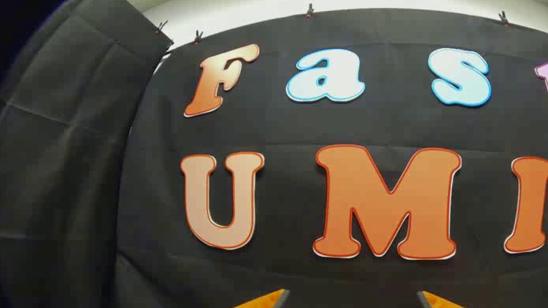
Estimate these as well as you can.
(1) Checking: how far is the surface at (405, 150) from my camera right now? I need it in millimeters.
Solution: 583mm
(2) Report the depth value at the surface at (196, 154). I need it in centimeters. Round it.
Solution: 84cm
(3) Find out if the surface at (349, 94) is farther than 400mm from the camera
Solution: Yes
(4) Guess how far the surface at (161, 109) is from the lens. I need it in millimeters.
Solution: 969mm
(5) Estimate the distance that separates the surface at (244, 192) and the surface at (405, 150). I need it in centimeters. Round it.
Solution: 46cm
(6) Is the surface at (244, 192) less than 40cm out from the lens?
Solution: No
